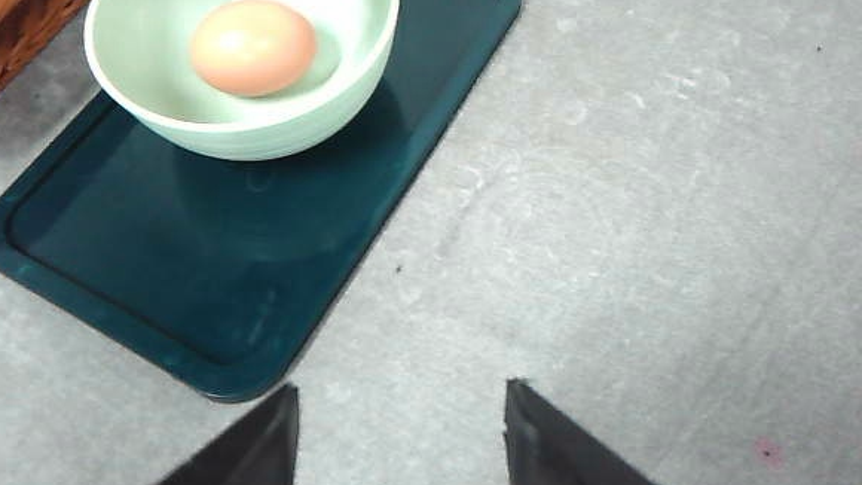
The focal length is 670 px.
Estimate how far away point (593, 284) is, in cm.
28.7
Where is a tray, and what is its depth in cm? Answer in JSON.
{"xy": [205, 262], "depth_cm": 29.9}
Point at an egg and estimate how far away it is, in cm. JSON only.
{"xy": [253, 49], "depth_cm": 30.2}
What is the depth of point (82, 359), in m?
0.28
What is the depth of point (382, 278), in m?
0.29
